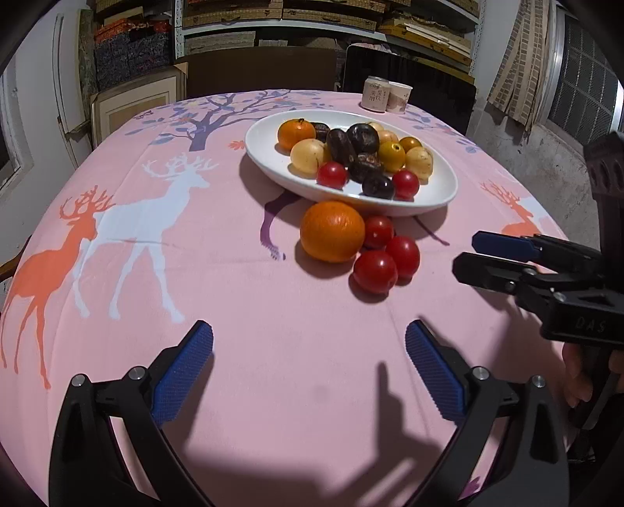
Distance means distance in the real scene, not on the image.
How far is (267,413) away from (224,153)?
29.4 cm

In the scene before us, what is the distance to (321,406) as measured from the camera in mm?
113

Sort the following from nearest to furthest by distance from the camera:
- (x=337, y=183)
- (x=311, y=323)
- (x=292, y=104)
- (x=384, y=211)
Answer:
(x=311, y=323)
(x=384, y=211)
(x=337, y=183)
(x=292, y=104)

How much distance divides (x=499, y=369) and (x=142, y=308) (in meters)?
0.267

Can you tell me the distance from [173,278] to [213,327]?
0.051 meters

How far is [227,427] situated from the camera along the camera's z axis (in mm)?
98

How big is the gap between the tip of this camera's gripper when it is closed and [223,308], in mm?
57

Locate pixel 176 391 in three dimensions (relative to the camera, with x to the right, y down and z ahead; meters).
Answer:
(-0.050, 0.051, 0.070)

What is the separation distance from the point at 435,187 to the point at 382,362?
21.9 centimetres

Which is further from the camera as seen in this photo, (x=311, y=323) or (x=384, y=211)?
(x=384, y=211)

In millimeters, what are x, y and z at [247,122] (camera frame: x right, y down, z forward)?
(-104, -232, 359)

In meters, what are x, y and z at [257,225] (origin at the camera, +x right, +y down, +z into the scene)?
(-0.043, -0.027, 0.199)

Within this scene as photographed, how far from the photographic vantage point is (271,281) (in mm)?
165

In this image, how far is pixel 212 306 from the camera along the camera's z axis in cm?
14.5

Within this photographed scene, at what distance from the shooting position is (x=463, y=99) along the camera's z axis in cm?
113.7

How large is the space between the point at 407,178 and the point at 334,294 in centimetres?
14.3

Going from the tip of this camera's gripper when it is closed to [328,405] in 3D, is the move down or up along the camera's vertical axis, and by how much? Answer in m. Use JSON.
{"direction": "down", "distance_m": 0.047}

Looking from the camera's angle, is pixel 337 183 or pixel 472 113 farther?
pixel 472 113

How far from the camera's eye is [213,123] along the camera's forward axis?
13.95 inches

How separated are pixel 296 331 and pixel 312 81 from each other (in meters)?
1.398

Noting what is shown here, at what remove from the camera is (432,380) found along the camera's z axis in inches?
3.07

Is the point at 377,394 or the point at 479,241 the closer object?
the point at 377,394

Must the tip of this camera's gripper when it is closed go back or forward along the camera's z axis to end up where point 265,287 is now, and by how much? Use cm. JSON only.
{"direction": "forward", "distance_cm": 3.0}

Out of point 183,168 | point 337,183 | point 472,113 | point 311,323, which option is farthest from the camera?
point 472,113

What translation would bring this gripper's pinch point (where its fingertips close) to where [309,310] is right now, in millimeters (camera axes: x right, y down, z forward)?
(1, 0, 22)

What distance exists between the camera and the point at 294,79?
106.3 cm

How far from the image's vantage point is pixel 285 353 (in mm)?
132
